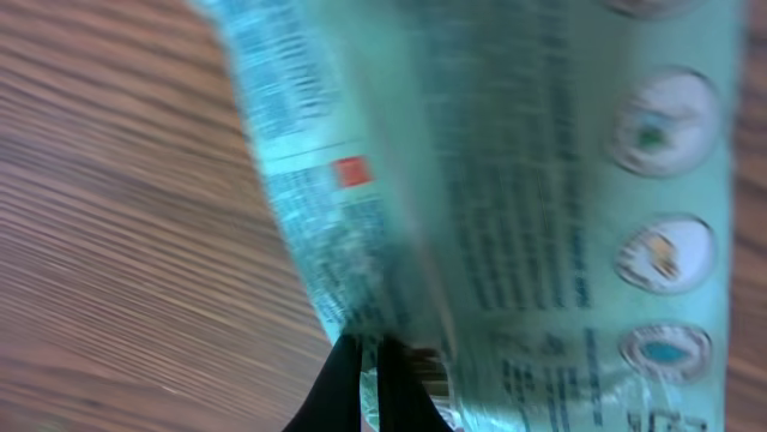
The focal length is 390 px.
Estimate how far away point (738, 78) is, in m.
0.06
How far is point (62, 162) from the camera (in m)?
0.11
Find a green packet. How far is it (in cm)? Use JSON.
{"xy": [491, 133], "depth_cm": 7.4}
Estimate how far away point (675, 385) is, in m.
0.09
